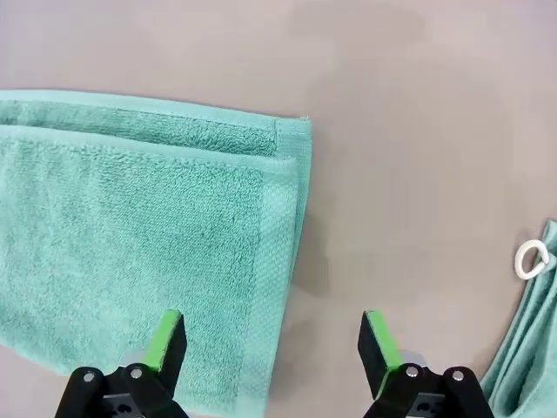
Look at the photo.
Q: How far back from the lens is the surface at 453,40?
A. 7cm B. 14cm
A: B.
Q: Please tell me the depth of the surface at 287,321 as seen from the camera.
A. 17cm B. 56cm C. 31cm D. 101cm
A: A.
Q: What distance separates the surface at 151,291 from the camera?
A. 16cm B. 30cm
A: A.
Q: How far are the surface at 70,326 and the surface at 287,321 from each other?
A. 14cm B. 8cm C. 27cm
A: A.
Q: How far does the surface at 64,176 lie from the point of view of this shot?
A. 15cm B. 4cm C. 2cm D. 8cm
A: A.
